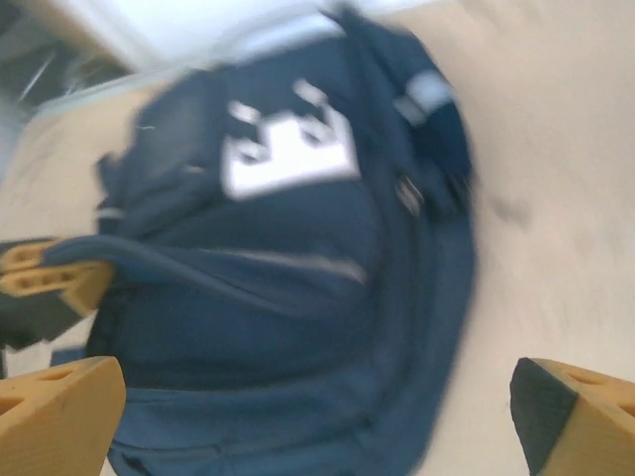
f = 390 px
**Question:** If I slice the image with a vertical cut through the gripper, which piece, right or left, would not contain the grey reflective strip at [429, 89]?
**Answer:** left

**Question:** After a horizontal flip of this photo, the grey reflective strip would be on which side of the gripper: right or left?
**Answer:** left

